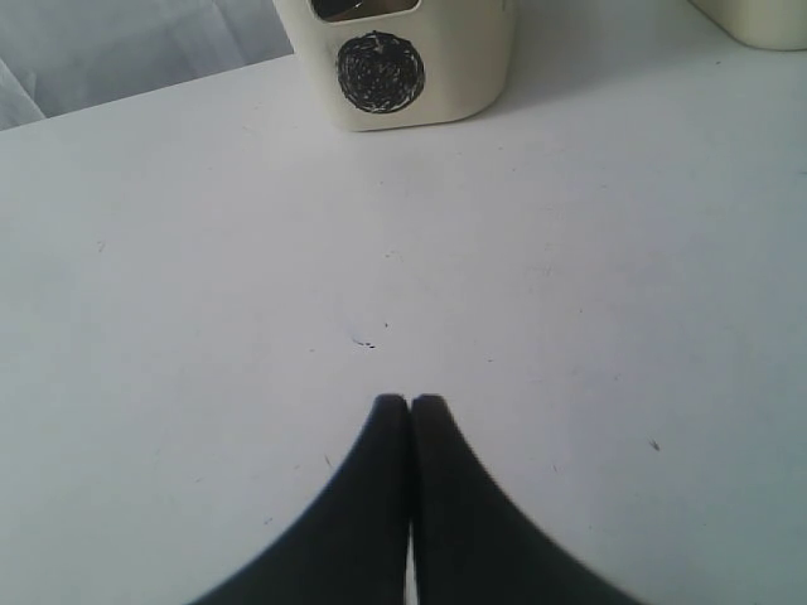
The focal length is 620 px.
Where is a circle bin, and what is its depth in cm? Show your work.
Pixel: (404, 63)
Endpoints: (303, 65), (507, 65)
Size in the image = 507 - 303 = 204 px
Actual size ~ 15.5 cm
Distance = focal length * actual size / size in the image = 620 * 15.5 / 204 = 47.1 cm
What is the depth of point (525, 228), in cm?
36.8
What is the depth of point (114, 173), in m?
0.565
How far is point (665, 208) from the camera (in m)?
0.354
